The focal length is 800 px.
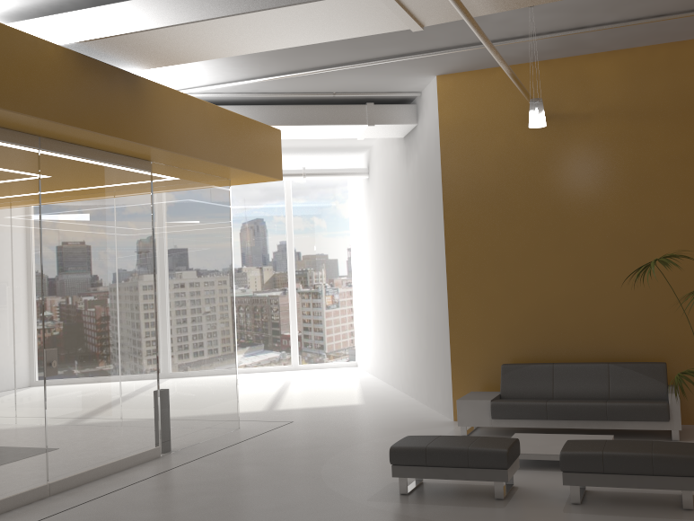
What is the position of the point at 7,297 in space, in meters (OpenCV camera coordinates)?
(-2.93, 0.32, 6.95)

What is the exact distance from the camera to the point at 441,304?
10.6m

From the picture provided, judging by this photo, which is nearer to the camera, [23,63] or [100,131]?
[23,63]

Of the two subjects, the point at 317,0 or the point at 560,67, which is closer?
the point at 317,0

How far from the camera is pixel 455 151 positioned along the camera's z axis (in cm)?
1030

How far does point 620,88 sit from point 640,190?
127 centimetres

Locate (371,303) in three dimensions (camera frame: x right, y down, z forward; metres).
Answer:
(0.49, 0.86, 16.06)

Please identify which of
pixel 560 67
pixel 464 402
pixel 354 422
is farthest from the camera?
pixel 354 422

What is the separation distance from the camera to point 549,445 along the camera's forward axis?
771 cm

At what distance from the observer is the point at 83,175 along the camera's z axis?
794cm

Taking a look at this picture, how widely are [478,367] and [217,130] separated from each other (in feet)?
14.4

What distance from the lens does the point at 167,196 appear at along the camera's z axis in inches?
363

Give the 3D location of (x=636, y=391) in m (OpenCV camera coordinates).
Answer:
(3.27, 1.48, 8.96)

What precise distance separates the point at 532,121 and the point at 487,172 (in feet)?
7.73

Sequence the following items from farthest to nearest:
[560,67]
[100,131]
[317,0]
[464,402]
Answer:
[560,67] → [464,402] → [100,131] → [317,0]

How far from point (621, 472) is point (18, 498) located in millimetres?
5013

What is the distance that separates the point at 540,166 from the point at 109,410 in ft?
19.0

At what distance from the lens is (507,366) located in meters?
9.64

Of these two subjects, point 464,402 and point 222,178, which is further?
point 222,178

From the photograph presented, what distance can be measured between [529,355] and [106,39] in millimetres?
6106

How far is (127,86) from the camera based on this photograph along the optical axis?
785 cm

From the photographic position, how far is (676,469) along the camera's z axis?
19.2 feet

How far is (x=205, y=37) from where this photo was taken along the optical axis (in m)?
7.07
